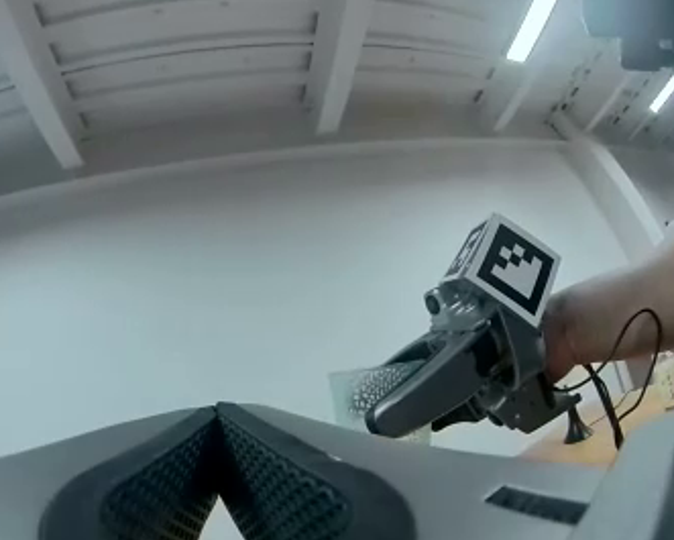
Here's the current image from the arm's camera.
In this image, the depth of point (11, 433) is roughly 0.76 meters.
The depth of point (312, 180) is 1.80 meters.
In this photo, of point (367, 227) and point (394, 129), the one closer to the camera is point (367, 227).
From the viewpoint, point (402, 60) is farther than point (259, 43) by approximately 0.48 meters.
